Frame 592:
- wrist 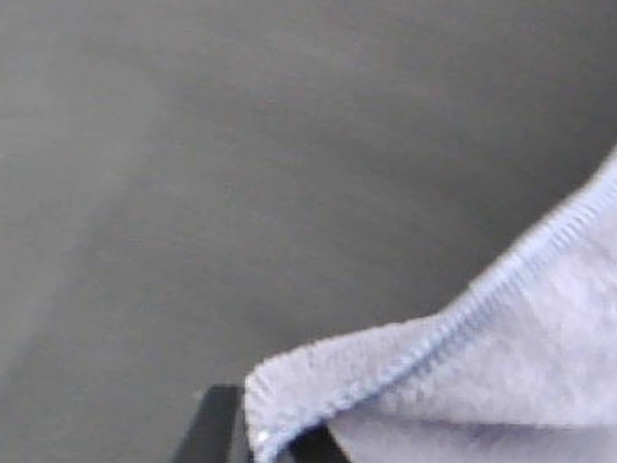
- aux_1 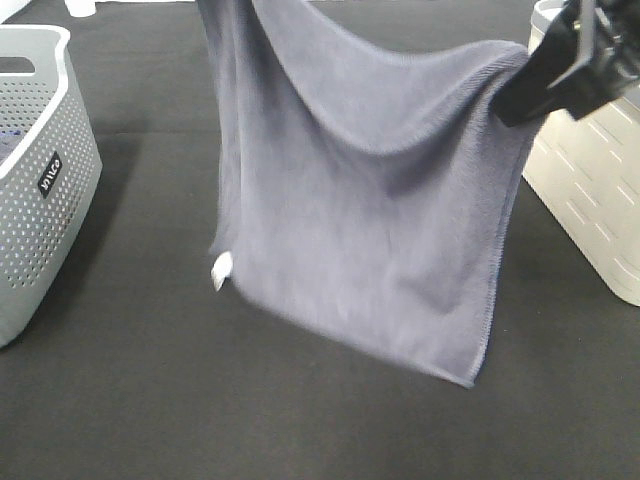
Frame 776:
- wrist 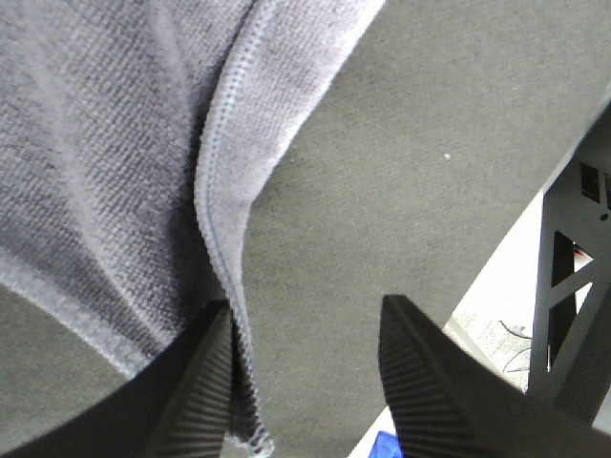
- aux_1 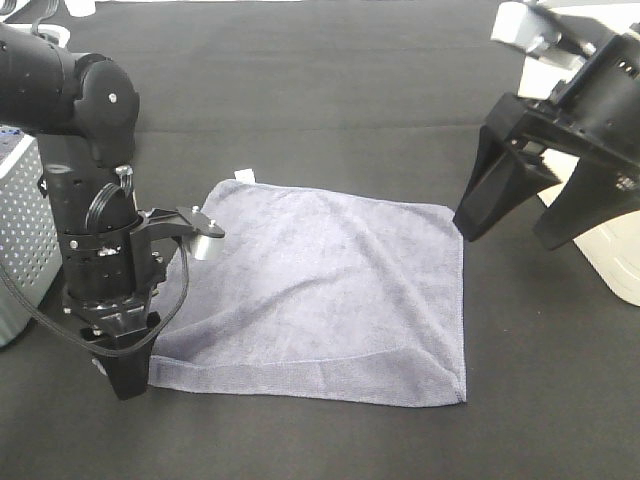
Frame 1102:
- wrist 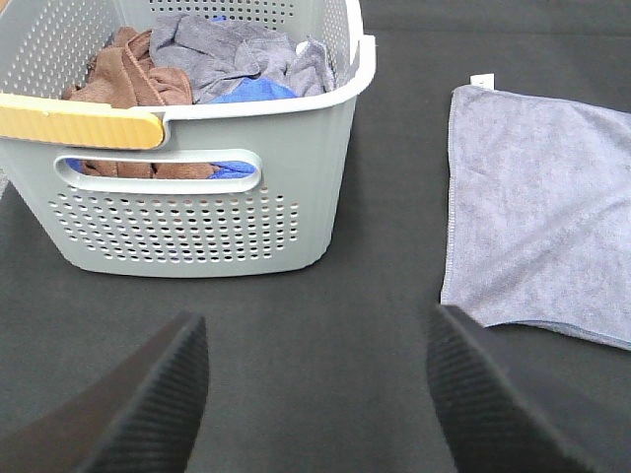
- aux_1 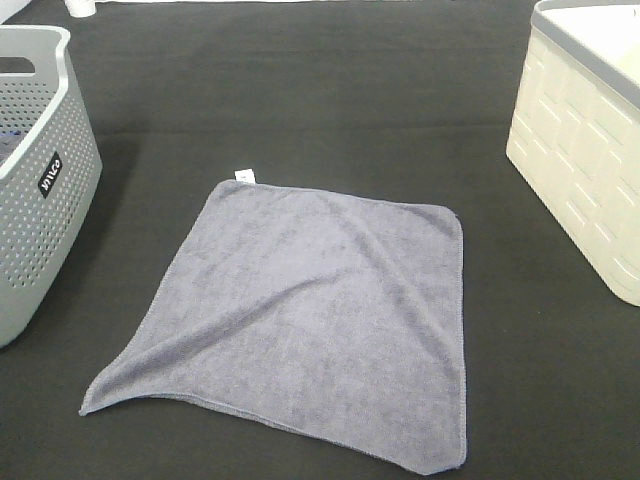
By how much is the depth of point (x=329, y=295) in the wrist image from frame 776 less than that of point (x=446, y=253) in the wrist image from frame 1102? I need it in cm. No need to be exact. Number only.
25

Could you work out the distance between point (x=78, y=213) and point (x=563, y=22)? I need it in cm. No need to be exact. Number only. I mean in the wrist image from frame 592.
32

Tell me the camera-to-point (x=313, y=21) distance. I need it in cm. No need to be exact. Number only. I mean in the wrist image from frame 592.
53

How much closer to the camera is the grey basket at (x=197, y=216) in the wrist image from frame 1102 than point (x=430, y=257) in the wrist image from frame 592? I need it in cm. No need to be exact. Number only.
13

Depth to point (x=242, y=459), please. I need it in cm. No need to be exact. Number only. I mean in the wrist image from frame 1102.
33

